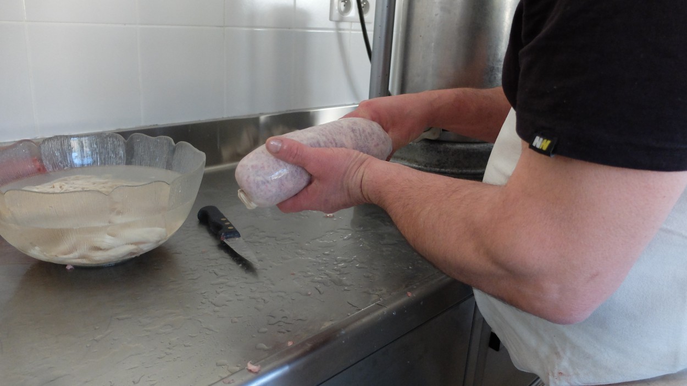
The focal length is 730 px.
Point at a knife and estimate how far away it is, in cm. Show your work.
Location: (226, 232)
Edge pixels: (202, 207), (258, 265)
Size in the image = √((258 - 202)² + (265 - 207)²) = 81 px
Actual size ≈ 11.6 cm
Depth = focal length × actual size / size in the image = 730 × 11.6 / 81 = 104.5 cm
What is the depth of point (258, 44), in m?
1.39
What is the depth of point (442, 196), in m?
0.84
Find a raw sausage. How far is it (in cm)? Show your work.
Location: (294, 178)
Edge pixels: (239, 189), (381, 126)
Size in the image = √((381 - 239)² + (189 - 126)²) = 155 px
Actual size ≈ 19.8 cm
Depth = focal length × actual size / size in the image = 730 × 19.8 / 155 = 93.3 cm
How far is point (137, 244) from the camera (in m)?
0.93
